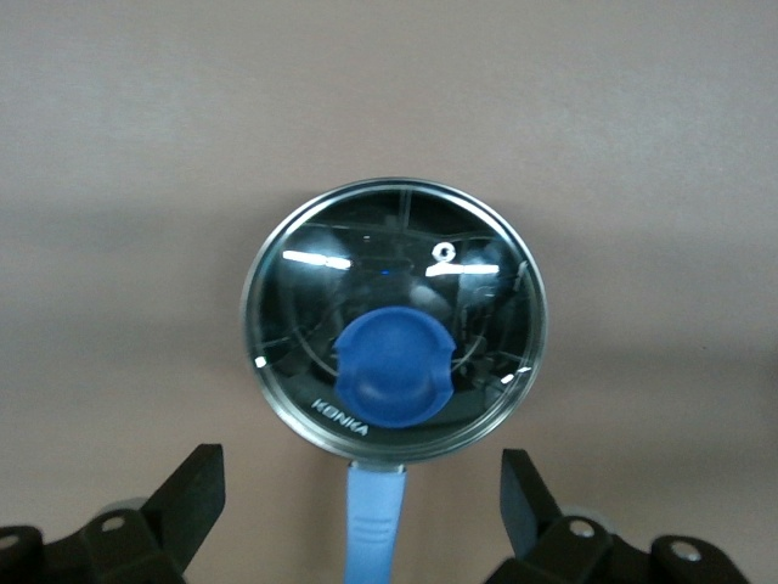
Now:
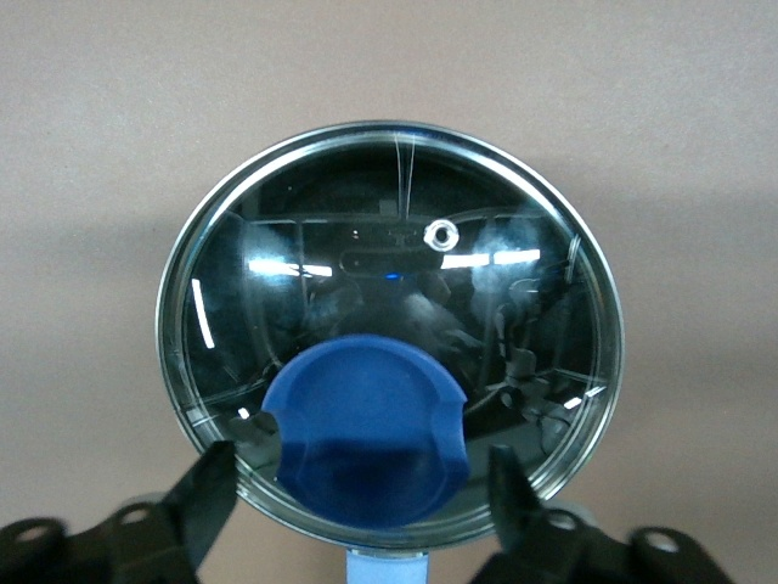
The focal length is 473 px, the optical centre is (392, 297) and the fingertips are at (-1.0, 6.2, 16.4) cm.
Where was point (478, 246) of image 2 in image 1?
[464, 260]
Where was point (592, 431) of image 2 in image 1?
[518, 395]
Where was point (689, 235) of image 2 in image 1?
[600, 265]
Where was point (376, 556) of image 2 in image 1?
[370, 470]
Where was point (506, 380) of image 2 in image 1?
[465, 356]
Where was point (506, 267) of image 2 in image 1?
[480, 275]
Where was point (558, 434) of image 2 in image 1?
[495, 398]
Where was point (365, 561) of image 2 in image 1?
[362, 473]
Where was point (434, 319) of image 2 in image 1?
[434, 303]
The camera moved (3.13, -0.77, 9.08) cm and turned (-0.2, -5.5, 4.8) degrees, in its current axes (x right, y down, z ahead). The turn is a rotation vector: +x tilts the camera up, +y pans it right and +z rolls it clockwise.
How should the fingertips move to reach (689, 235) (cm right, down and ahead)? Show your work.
In image 1: (600, 265)
Lens distortion: small
With the camera's turn undone = (600, 265) rotated by (0.2, 5.5, -4.8) degrees = (653, 242)
Shift in x = 653 - 689 = -36 px
Pixels from centre = 653 - 392 = 261 px
Depth = (focal length * move right - pixels from centre * move ahead) / shift = (473 * 3.13 - 261 * 9.08) / (-36) = (1480.49 - 2369.88) / (-36) = -889.39 / (-36) = 24.7 cm
Right of the camera: about 15.7 cm
Down from the camera: about -3.3 cm
Offset = (right, down, depth) - fingertips = (15.7, -3.3, 24.7) - (-1.0, 6.2, 16.4) = (16.7, -9.5, 8.3) cm
Between the fingers? no
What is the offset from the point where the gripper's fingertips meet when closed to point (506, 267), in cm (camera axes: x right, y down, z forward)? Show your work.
In image 1: (480, 275)
Lens distortion: small, but the parallax is too slight for a reliable depth
Depth: about 17.0 cm
Right of the camera = (x - centre x) * depth / focal length = (506 - 392) * 17.0 / 473 = 4.1 cm
Down from the camera = (y - centre y) * depth / focal length = (267 - 297) * 17.0 / 473 = -1.1 cm
Offset = (right, down, depth) - fingertips = (4.1, -1.1, 17.0) - (-1.0, 6.2, 16.4) = (5.1, -7.3, 0.6) cm
Between the fingers? no
